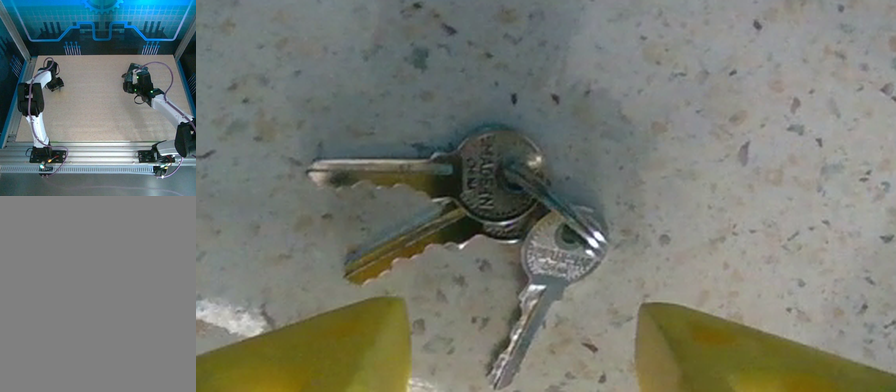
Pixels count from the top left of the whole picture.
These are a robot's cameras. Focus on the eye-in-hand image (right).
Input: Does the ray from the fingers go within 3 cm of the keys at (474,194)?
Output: yes
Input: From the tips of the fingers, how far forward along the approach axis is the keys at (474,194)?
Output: approximately 0.020 m
